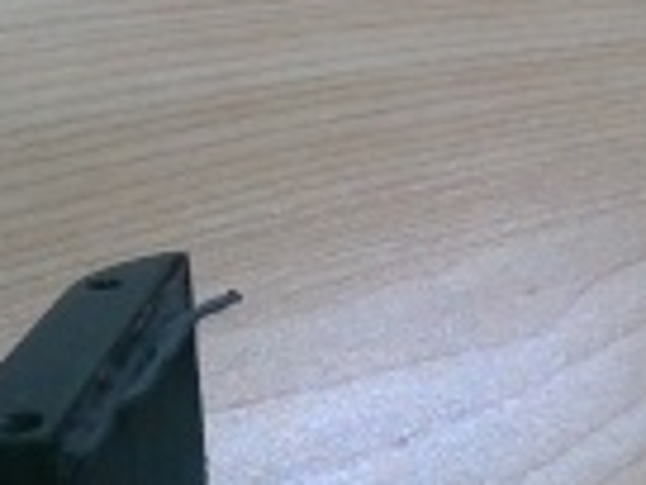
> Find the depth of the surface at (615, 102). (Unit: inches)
About 8.3 in.
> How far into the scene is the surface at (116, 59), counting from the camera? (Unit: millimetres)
182 mm.
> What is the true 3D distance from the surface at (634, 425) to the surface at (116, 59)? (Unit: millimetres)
roughly 106 mm
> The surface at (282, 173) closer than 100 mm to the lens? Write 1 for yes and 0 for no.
0
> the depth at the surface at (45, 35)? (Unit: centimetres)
18.1 cm from the camera.
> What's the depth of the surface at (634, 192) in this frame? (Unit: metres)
It's roughly 0.196 m from the lens.
